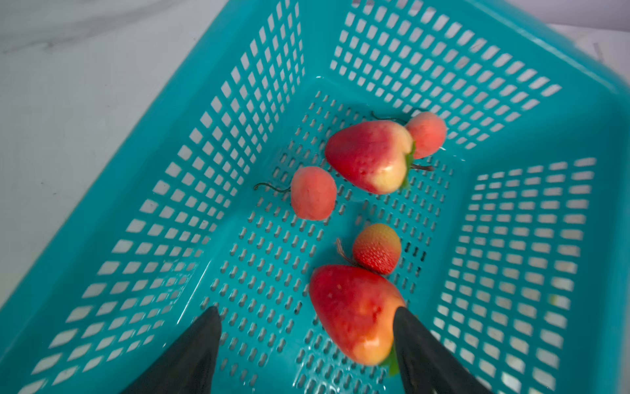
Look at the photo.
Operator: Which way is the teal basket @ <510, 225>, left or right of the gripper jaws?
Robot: right
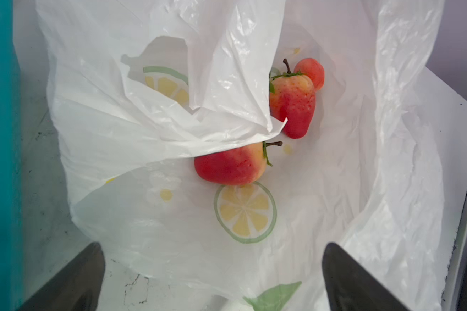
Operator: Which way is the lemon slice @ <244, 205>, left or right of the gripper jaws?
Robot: right
